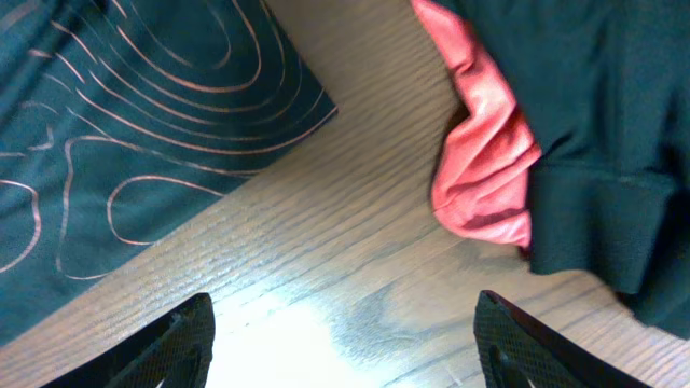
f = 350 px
Prompt: From the camera, how far is the spot at pixel (492, 99)?
Response: about 19.9 centimetres

Prompt: How far is the spot at pixel (329, 119) located from the spot at pixel (59, 158)?
Response: about 14.5 centimetres

Prompt: 8 centimetres: is the spot at pixel (473, 114) farther than that from the camera?
Response: yes

Prompt: the depth at the spot at pixel (59, 158)?
Response: about 18.2 centimetres

Prompt: Less than 9 centimetres between the lens and the spot at pixel (299, 257)?
Response: no

